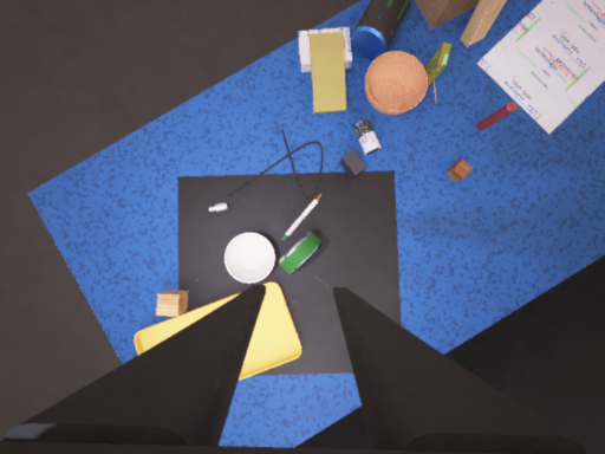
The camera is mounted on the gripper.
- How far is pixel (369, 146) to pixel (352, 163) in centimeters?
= 5.1
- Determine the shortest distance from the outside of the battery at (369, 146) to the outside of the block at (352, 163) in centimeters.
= 2.3
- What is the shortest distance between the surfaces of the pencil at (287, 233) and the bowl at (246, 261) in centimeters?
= 2.8
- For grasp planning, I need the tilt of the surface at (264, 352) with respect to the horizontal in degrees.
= 0
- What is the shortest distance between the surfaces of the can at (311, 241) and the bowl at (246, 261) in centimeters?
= 1.0
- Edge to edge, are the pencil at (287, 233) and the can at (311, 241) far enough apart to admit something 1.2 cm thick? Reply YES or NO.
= YES
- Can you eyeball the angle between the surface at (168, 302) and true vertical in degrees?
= 90
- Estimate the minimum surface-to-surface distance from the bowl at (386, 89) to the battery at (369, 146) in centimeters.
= 2.3
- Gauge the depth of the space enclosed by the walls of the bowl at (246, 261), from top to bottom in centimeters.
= 3.0
